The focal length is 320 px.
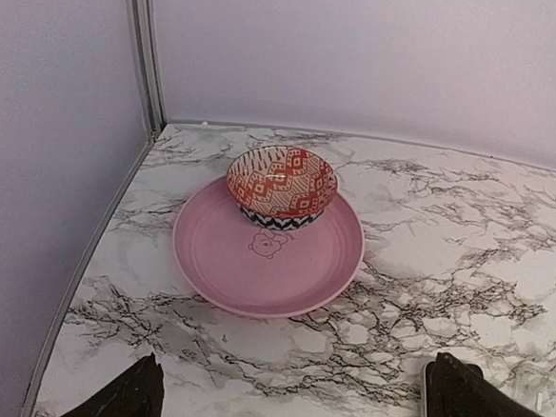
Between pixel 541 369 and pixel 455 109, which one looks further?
pixel 455 109

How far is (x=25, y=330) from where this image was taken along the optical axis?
0.258m

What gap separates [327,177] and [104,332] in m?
0.286

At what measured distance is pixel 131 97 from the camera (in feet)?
1.603

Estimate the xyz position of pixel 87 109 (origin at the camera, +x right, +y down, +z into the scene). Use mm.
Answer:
(-260, -134, 371)

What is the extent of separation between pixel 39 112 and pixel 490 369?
0.547 m

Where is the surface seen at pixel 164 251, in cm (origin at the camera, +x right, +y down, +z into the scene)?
(-12.6, 4.7, 33.8)

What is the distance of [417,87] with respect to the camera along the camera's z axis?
474 mm

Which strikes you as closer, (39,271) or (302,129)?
(39,271)

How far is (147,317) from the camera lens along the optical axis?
28.1cm

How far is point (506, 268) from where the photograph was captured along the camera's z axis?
331mm

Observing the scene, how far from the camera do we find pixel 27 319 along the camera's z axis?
10.41 inches

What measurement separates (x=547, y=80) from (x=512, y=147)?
157 millimetres

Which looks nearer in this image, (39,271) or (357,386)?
(357,386)

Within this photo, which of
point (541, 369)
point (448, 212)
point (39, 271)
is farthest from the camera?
point (448, 212)

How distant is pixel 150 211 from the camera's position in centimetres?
37.9

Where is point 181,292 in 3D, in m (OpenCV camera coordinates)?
(-0.097, 0.083, 0.303)

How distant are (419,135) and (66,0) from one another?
1.918 ft

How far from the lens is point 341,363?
0.259m

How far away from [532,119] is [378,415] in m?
0.588

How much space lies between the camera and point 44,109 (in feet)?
0.939

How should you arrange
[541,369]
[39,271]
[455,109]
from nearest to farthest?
[541,369] → [39,271] → [455,109]

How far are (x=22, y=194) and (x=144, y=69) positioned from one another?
314 millimetres
